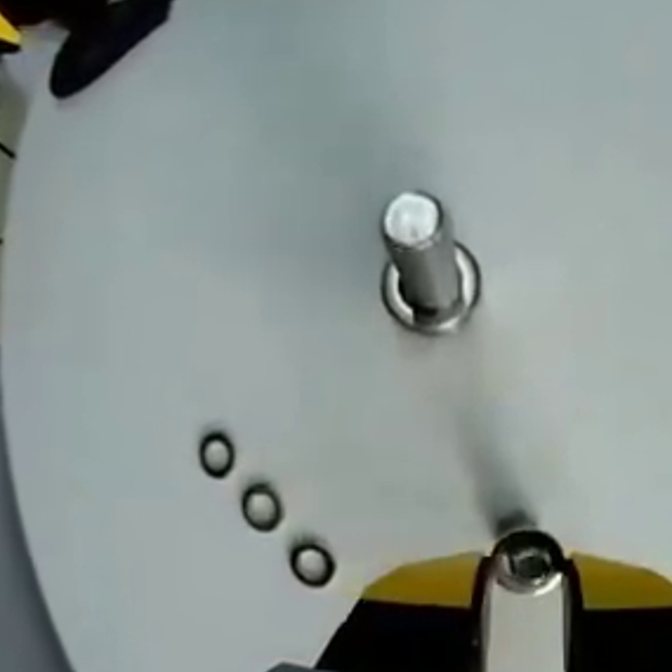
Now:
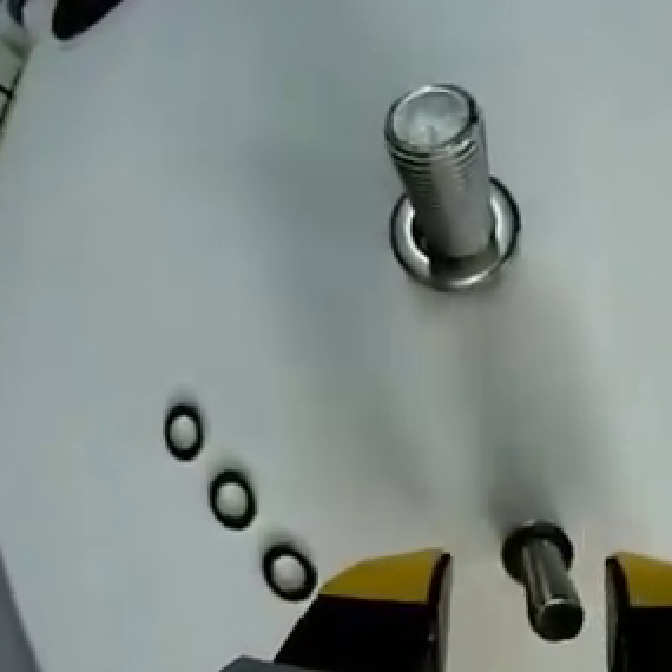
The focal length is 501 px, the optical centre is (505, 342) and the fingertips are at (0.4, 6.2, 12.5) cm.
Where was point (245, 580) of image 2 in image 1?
[273, 573]
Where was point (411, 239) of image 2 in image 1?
[397, 293]
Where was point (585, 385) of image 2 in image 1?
[546, 406]
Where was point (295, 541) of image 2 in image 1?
[319, 538]
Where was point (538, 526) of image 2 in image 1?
[523, 533]
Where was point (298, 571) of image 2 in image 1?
[320, 562]
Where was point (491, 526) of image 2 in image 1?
[486, 531]
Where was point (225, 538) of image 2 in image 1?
[255, 540]
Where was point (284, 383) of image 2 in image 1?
[299, 410]
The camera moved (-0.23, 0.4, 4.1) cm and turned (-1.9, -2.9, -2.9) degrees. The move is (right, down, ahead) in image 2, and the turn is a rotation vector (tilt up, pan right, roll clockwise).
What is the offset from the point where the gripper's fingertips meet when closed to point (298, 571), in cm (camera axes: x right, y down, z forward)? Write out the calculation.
Match in image 1: (320, 562)
Lens distortion: large, but it has little effect on this depth
With the camera's turn undone = (320, 562) rotated by (1.9, 2.9, 2.9) degrees = (340, 530)
Parallax in x = 340 − 298 = 42 px
Pixels from centre = 340 − 505 = -165 px
Depth = (focal length × move right − pixels from centre × move ahead) / parallax = (501 × (-0.23) − (-165) × 4.1) / 42 = (-115.23 − (-676.5)) / 42 = 561.27 / 42 = 13.4 cm
Right of the camera ≈ -6.4 cm
Down from the camera ≈ 7.1 cm
From the fingertips = (right, down, depth) − fingertips = (-6.4, 7.1, 13.4) − (0.4, 6.2, 12.5) = (-6.8, 0.9, 0.9) cm
Between the fingers? no
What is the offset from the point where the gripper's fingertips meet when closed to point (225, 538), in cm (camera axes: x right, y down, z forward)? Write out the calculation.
Match in image 1: (255, 540)
Lens distortion: too large to triangulate
Depth ≈ 13.6 cm
Right of the camera ≈ -9.1 cm
Down from the camera ≈ 6.4 cm
From the fingertips = (right, down, depth) − fingertips = (-9.1, 6.4, 13.6) − (0.4, 6.2, 12.5) = (-9.5, 0.2, 1.1) cm
Between the fingers? no
